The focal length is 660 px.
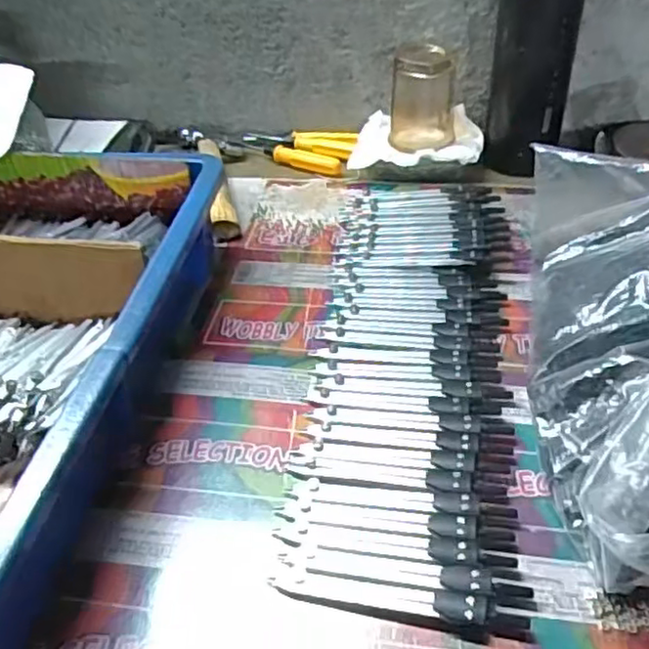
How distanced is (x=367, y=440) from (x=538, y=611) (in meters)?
0.121

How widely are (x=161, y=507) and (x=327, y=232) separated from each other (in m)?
0.271

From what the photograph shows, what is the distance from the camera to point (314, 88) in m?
0.631

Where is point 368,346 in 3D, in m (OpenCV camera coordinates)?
(0.029, 0.014, 0.426)

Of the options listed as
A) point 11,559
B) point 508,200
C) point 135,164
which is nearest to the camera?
point 11,559

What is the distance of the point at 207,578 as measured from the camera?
31.2 centimetres

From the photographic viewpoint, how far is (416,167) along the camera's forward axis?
22.80 inches

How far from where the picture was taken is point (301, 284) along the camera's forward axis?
48.6 cm

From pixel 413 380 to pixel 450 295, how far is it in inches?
3.37

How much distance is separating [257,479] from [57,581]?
11.0cm

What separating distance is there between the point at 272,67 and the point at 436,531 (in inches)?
18.42

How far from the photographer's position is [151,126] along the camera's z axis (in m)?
0.674

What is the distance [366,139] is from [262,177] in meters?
0.103

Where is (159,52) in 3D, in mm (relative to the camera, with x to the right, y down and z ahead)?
(-155, -255, 619)

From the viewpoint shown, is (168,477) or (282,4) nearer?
(168,477)

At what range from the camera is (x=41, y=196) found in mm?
508

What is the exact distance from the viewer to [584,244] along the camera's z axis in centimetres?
44.7

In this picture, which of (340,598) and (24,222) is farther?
(24,222)

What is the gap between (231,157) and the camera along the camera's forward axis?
0.633 metres

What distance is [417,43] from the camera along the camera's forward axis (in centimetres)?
58.9

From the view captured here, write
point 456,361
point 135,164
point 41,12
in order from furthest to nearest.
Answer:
point 41,12 > point 135,164 > point 456,361

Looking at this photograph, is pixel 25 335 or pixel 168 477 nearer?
pixel 168 477

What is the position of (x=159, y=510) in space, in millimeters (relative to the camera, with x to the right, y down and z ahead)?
(-86, 98, 345)
